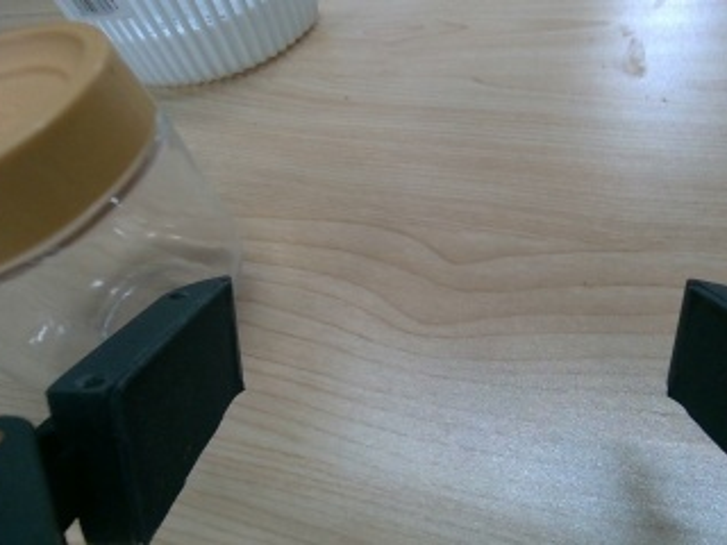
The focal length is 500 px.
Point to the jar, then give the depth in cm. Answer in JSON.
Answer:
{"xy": [55, 214], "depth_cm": 10.8}

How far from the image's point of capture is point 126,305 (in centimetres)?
13.4

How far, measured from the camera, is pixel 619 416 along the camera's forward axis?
0.120 m

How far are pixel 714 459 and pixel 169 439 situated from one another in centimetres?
11.8

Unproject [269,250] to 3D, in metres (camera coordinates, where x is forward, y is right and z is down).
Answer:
(0.192, -0.035, -0.008)

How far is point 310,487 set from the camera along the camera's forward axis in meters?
0.131

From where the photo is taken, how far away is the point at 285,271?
0.601ft

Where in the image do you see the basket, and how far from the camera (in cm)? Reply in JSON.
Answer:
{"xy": [203, 35], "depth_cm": 26.7}

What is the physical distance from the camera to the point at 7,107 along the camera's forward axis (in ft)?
0.423

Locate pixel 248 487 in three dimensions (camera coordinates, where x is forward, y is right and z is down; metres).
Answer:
(0.136, -0.030, 0.058)

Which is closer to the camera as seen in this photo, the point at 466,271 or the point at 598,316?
the point at 598,316

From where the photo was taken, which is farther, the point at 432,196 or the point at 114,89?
the point at 432,196

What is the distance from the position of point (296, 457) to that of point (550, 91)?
0.587ft

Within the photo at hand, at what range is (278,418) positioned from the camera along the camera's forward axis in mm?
146

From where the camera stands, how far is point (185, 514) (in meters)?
0.136

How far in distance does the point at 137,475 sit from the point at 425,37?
260 mm

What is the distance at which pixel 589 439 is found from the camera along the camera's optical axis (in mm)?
119

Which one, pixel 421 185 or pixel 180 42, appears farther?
pixel 180 42

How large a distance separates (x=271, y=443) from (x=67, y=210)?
0.079 m
